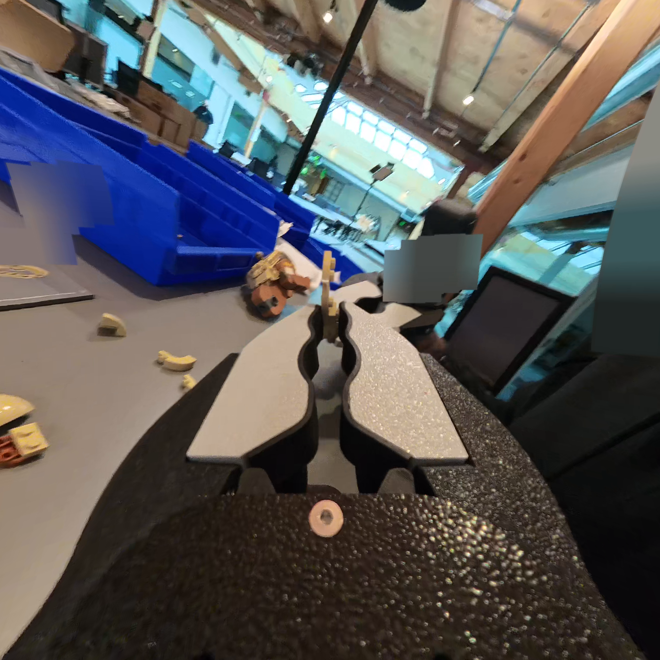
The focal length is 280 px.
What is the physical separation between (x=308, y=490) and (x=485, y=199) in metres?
1.763

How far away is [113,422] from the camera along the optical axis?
0.522 feet

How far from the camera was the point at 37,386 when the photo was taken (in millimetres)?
154

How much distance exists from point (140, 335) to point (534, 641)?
0.263 metres

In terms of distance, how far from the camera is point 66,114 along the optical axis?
0.360 m

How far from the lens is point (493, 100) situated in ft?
13.450

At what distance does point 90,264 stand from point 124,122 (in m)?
2.321

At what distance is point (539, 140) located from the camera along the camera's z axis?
134.0cm

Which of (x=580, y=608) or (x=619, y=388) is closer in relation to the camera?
(x=580, y=608)

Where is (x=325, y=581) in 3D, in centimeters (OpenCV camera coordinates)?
(-0.1, 3.8, 4.2)

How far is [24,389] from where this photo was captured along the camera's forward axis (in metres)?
0.149

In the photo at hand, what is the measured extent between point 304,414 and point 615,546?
203mm

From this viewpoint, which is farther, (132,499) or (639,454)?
(639,454)

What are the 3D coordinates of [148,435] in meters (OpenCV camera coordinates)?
(-0.044, 0.026, 0.067)

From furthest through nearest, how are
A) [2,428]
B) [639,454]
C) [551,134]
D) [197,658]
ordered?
[551,134] → [639,454] → [2,428] → [197,658]

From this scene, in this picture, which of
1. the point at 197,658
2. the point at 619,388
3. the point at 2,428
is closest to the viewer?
the point at 197,658

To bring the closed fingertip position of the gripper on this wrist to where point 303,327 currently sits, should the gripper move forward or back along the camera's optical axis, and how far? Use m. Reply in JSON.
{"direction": "back", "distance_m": 0.036}

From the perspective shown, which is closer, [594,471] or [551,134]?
[594,471]

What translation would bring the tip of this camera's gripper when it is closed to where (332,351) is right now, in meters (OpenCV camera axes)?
(0.004, 0.041, 0.238)

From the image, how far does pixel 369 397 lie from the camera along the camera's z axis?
0.255 feet

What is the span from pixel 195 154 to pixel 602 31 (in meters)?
1.892

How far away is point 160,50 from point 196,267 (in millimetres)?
7369

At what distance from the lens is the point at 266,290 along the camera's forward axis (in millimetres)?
356

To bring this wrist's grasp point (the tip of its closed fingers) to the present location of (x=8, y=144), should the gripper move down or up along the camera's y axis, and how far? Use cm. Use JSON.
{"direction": "up", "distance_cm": 18.1}

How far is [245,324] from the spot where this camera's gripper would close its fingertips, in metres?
0.205

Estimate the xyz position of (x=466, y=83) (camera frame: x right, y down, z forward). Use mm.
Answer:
(2009, -3618, 4062)

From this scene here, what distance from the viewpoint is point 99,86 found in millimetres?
2113
